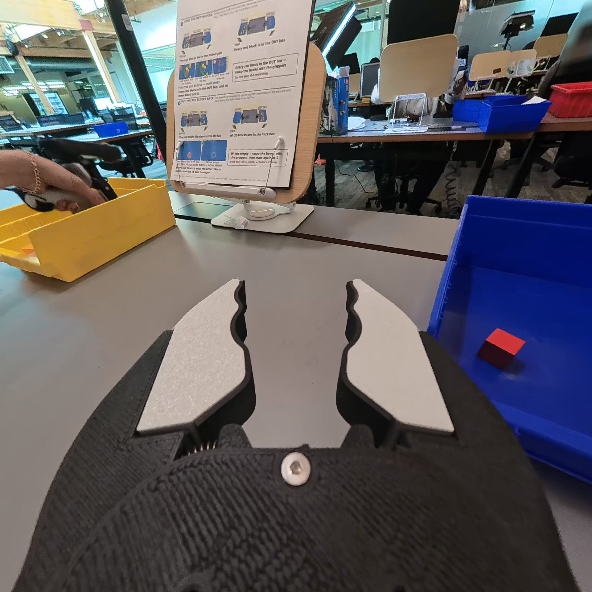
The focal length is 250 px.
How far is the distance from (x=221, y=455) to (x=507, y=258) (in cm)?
44.8

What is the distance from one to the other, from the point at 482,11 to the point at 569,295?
6.951m

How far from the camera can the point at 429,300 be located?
0.339 metres

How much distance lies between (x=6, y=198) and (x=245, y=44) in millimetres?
1211

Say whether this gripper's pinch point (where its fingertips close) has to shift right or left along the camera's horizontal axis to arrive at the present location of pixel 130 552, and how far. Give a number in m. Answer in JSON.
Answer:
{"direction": "left", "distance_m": 0.027}

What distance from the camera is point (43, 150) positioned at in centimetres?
45.2

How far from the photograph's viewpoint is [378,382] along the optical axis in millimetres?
72

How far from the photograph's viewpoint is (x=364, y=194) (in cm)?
280.2

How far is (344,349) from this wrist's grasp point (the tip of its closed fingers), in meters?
0.169

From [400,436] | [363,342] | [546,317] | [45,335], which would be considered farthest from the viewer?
[45,335]

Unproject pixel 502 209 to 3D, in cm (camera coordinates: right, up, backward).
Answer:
(27.4, 11.4, -32.9)

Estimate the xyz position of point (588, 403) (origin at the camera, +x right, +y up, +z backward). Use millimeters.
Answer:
(254, -94, -216)

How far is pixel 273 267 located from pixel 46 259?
37.0 cm

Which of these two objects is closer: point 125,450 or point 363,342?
point 125,450

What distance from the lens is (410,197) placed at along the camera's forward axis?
197.6cm

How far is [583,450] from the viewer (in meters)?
0.151

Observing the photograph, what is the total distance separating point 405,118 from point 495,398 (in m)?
1.932

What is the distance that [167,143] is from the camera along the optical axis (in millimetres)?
527

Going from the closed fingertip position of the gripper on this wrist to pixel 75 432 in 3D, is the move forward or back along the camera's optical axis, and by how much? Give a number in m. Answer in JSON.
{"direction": "forward", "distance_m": 0.094}

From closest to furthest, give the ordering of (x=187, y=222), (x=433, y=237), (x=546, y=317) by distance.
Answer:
(x=546, y=317), (x=433, y=237), (x=187, y=222)

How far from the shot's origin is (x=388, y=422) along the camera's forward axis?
6.3cm

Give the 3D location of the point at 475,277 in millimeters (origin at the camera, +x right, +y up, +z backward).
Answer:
(262, 28, -363)

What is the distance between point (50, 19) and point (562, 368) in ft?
26.252

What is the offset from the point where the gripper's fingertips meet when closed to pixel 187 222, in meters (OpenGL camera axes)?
(-0.277, 0.179, -0.488)

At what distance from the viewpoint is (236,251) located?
1.619 feet

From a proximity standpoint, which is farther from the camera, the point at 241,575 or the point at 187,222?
the point at 187,222

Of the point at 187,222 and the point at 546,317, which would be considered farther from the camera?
the point at 187,222
